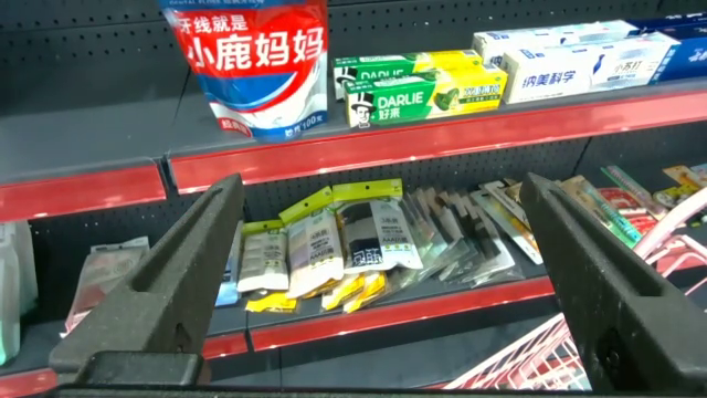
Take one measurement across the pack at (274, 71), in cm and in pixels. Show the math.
True span ~ 13.1 cm
Opposite edges: (192, 71), (325, 71)
Apparent span = 325 - 192 = 133 px
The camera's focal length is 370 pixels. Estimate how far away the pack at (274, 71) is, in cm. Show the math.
Depth = focal length * true span / apparent span = 370 * 13.1 / 133 = 36.4 cm
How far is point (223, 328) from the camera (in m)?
0.68
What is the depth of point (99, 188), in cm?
38.3
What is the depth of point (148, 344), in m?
0.07
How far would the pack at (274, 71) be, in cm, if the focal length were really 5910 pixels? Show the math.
Depth = focal length * true span / apparent span = 5910 * 13.1 / 133 = 582.1 cm
